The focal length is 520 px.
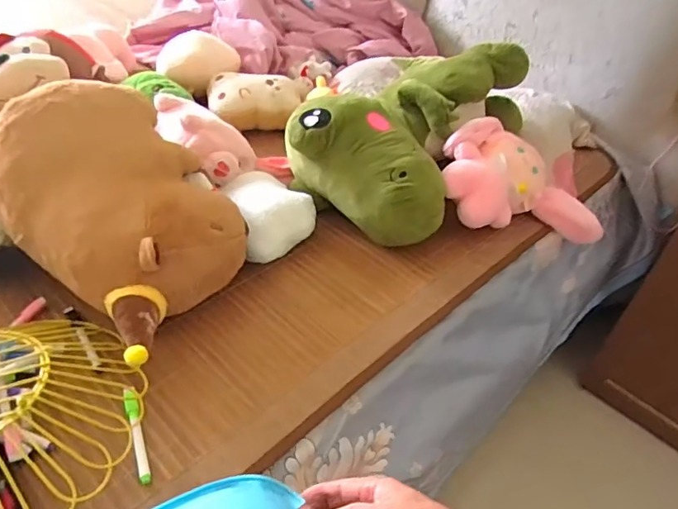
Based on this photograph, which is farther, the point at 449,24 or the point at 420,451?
the point at 449,24

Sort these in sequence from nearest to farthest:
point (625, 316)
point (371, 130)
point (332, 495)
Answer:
point (332, 495), point (371, 130), point (625, 316)

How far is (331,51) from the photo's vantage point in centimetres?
131.2

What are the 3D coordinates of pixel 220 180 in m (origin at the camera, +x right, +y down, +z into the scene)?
(-0.186, -0.116, 0.819)

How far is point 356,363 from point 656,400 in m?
0.859

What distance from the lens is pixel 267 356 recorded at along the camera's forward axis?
2.073 feet

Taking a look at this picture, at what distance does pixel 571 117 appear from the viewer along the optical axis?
1033 mm

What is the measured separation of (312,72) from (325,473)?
867mm

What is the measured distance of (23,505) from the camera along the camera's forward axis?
458mm

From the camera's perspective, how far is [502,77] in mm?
879

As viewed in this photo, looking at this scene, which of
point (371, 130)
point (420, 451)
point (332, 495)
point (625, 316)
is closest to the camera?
point (332, 495)

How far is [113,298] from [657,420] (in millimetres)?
1154

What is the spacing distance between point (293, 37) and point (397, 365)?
0.981 meters

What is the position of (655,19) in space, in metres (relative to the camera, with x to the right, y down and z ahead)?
(0.598, -0.444, 0.951)

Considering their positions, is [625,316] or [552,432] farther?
[552,432]

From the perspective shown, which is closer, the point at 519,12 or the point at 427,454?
the point at 427,454

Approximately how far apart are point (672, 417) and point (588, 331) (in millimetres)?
253

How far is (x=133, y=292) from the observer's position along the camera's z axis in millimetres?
580

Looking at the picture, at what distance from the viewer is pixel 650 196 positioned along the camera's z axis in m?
1.063

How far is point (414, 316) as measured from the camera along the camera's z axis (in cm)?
68.8

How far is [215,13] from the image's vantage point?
127.7cm

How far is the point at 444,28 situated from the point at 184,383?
105.2 cm

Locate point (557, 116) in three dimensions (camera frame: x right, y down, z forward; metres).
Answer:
(0.433, -0.275, 1.008)
